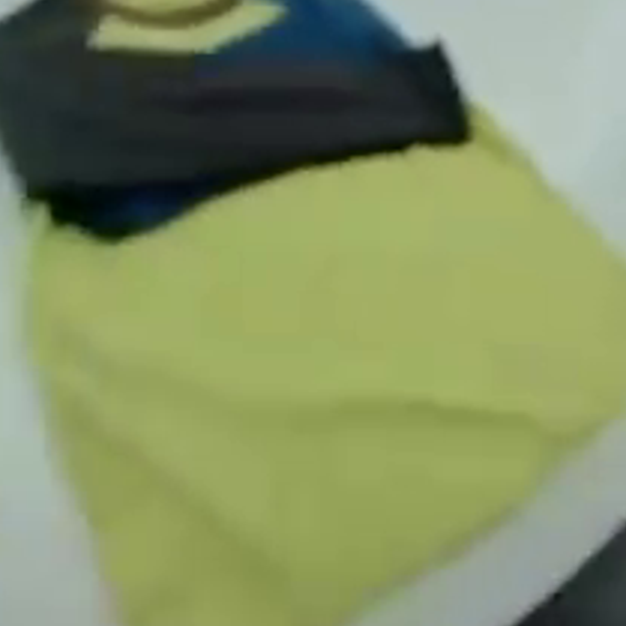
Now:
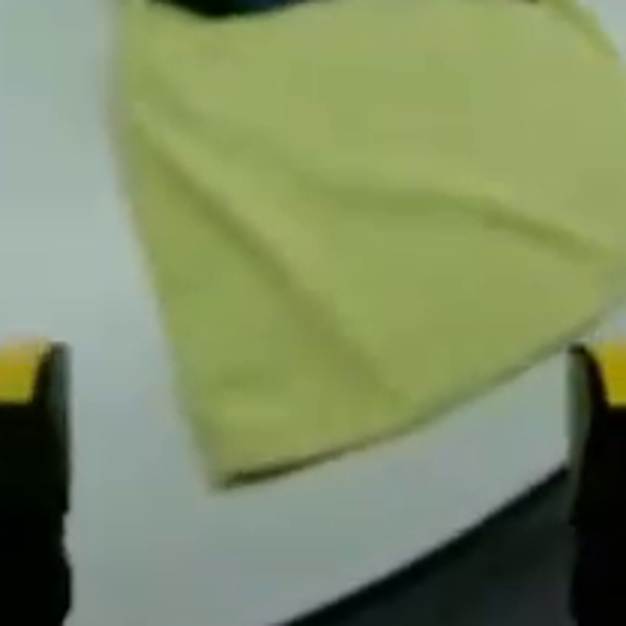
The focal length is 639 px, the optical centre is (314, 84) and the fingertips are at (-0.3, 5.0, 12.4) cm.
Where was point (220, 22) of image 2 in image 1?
[125, 242]
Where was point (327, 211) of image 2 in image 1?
[243, 435]
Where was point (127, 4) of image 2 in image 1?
[30, 232]
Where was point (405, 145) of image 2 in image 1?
[322, 350]
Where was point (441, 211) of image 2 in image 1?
[364, 414]
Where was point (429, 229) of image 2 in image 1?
[350, 435]
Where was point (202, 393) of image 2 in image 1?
[130, 611]
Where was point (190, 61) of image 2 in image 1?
[96, 294]
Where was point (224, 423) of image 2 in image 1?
out of view
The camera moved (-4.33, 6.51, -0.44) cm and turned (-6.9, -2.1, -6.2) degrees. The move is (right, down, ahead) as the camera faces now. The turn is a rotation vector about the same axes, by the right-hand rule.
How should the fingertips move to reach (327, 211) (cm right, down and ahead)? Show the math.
Same point in image 1: (243, 435)
Lens distortion: too large to triangulate
Estimated depth ~ 27.2 cm
Right of the camera = (x - centre x) * depth / focal length = (327 - 314) * 27.2 / 639 = 0.6 cm
Down from the camera = (y - centre y) * depth / focal length = (211 - 84) * 27.2 / 639 = 5.4 cm
Offset = (right, down, depth) - fingertips = (0.6, 5.4, 27.2) - (-0.3, 5.0, 12.4) = (0.9, 0.4, 14.8) cm
Between the fingers? no
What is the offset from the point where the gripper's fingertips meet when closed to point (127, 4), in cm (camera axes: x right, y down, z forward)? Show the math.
Same point in image 1: (30, 232)
Lens distortion: too large to triangulate
Estimated depth ~ 30.6 cm
Right of the camera ~ -9.3 cm
Down from the camera ~ -4.0 cm
Offset = (right, down, depth) - fingertips = (-9.3, -4.0, 30.6) - (-0.3, 5.0, 12.4) = (-9.0, -9.0, 18.2) cm
Between the fingers? no
